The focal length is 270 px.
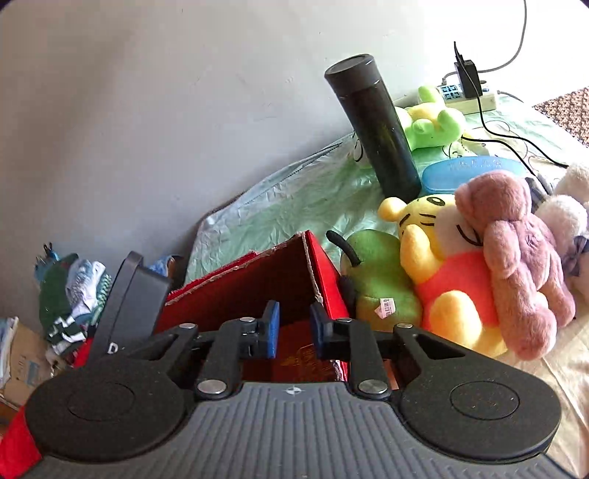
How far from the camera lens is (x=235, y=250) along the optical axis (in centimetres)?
49.7

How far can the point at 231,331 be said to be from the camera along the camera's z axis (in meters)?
0.083

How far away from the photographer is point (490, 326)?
0.509ft

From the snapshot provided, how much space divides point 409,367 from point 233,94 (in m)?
0.559

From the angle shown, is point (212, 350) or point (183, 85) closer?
point (212, 350)

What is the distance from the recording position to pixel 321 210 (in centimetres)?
44.7

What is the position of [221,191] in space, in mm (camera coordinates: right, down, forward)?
(-176, -114, 646)

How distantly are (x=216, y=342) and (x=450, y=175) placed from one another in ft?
1.164

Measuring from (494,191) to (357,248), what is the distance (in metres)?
0.135

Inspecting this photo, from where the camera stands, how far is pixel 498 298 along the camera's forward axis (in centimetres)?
15.4

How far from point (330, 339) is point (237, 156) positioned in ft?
1.836

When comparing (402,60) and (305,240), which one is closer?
(305,240)

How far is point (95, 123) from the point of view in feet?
1.562

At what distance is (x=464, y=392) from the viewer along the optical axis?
0.048 meters

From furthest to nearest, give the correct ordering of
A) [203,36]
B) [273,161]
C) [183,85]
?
[273,161] → [183,85] → [203,36]

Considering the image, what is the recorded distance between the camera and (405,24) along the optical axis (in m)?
0.395

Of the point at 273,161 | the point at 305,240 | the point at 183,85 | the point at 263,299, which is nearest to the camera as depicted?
the point at 305,240

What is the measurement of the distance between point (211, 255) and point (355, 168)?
0.322m

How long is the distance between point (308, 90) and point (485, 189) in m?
0.433

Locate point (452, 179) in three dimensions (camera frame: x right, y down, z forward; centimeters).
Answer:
(20.7, -7.7, 31.2)

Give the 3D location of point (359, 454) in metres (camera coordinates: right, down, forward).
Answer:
(0.012, 0.038, 0.037)

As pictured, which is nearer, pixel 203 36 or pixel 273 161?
pixel 203 36

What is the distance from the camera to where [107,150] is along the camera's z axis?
0.531 m
